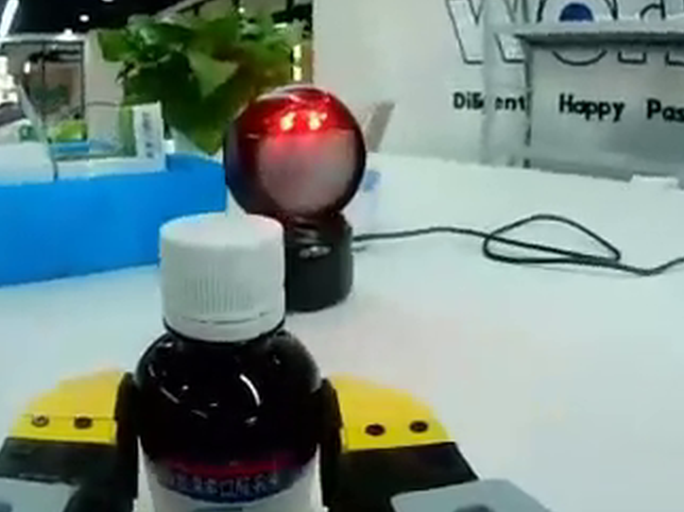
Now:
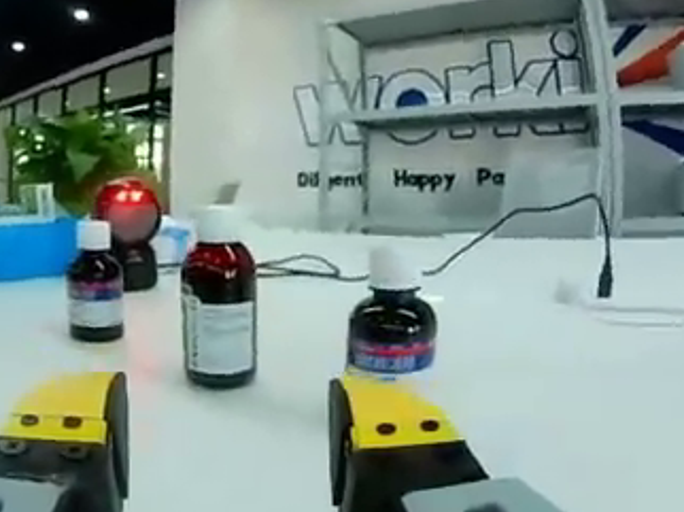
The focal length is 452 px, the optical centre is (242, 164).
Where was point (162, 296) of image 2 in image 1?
[367, 324]
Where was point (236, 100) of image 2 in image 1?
[385, 12]
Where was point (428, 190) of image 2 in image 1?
[595, 119]
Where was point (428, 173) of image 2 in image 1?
[595, 100]
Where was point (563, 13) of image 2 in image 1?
out of view
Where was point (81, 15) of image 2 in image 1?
out of view
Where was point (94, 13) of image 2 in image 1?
out of view
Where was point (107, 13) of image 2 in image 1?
out of view
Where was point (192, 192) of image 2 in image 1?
hidden
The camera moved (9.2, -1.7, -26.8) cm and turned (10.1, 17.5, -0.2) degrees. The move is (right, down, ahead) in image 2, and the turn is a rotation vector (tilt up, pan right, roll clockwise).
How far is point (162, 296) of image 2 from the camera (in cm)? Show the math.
In image 1: (367, 324)
Lens distortion: too large to triangulate
Depth by eye: about 50.3 cm
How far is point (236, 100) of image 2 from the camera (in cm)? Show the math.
In image 1: (385, 12)
Lens distortion: too large to triangulate
Depth by eye: about 340.5 cm
